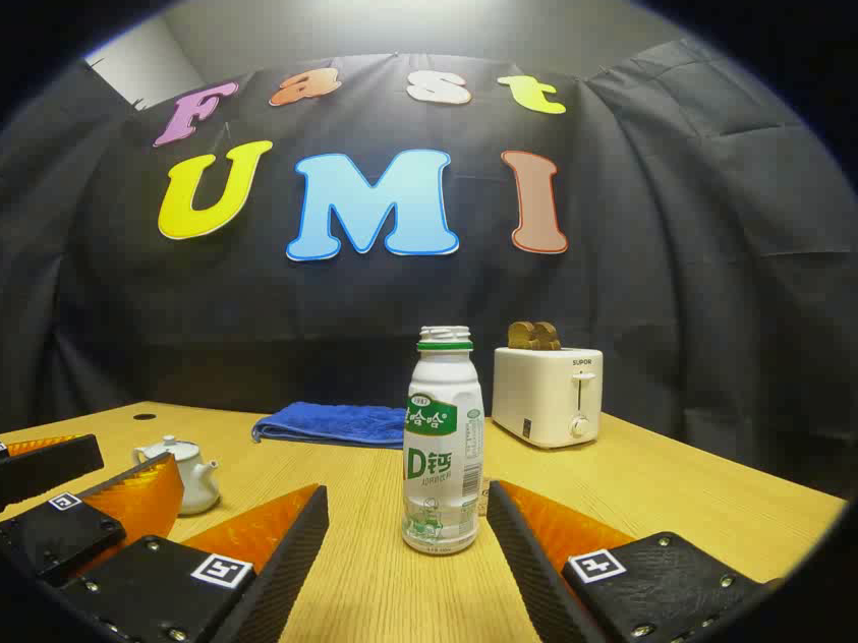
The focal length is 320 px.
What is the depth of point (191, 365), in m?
0.64
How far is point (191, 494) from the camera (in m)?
0.23
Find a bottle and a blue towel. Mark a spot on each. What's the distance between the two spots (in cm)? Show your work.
Bottle: pixel (445, 396), depth ≈ 20.3 cm
Blue towel: pixel (318, 424), depth ≈ 51.5 cm
Gap in the image plane ≈ 20.4 cm
Depth gap = 51.5 - 20.3 = 31.2 cm
Distance = √(gap in the image plane² + depth gap²) = √(20.4² + 31.2²) = 37.3 cm
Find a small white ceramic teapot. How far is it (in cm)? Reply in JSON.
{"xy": [201, 498], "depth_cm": 23.8}
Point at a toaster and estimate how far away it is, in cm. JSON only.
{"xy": [545, 378], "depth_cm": 43.6}
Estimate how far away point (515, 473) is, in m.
0.37
